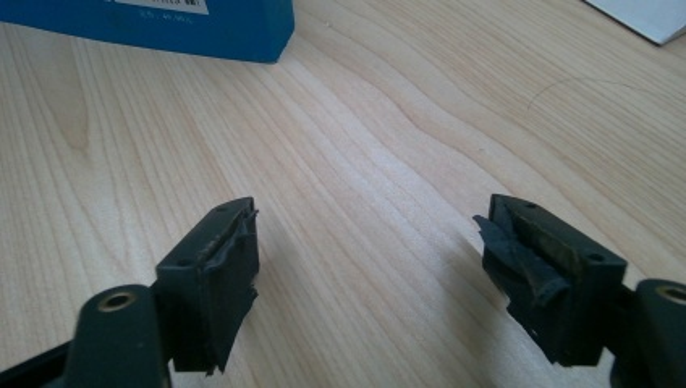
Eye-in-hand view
Q1. How much distance separates the camera from pixel (452, 320), in metres? Use a full sentence.
A1. In camera coordinates, pixel (452, 320) has a depth of 0.097 m.

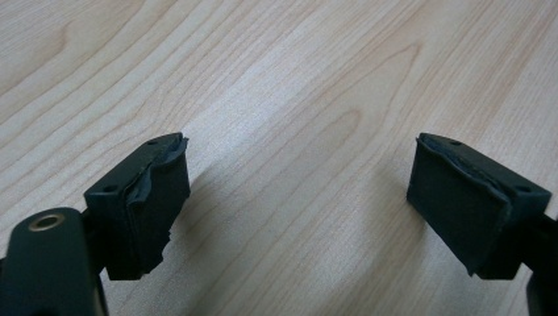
Q2. How much distance separates the camera from pixel (309, 274), in metres? Use a full sentence.
A2. In camera coordinates, pixel (309, 274) has a depth of 0.090 m.

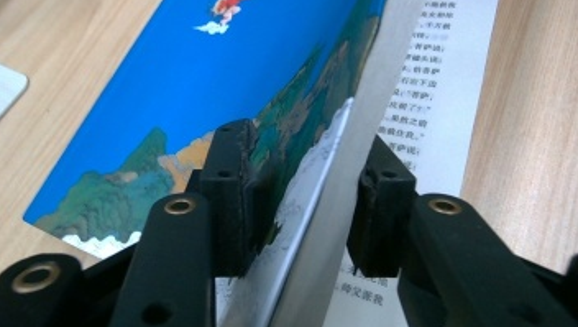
Q3. How much distance separates the camera from pixel (449, 247), in metres? Use a full sentence.
A3. In camera coordinates, pixel (449, 247) has a depth of 0.063 m.

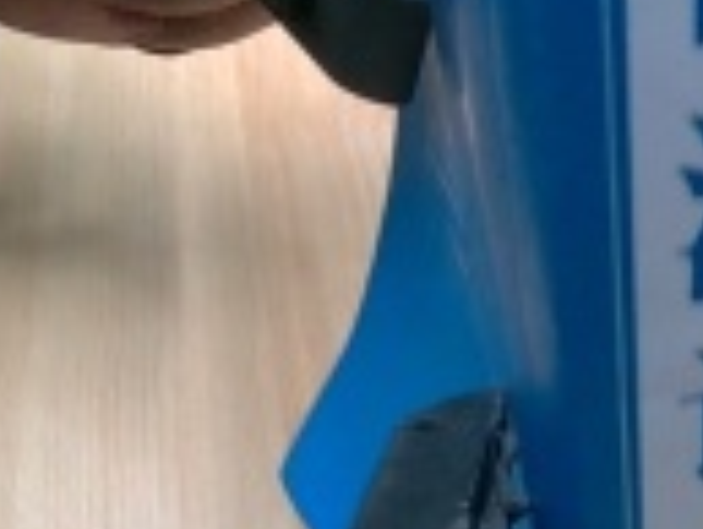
Q4. How much distance separates the camera from pixel (291, 373), in metres? Use a full sentence.
A4. In camera coordinates, pixel (291, 373) has a depth of 0.314 m.

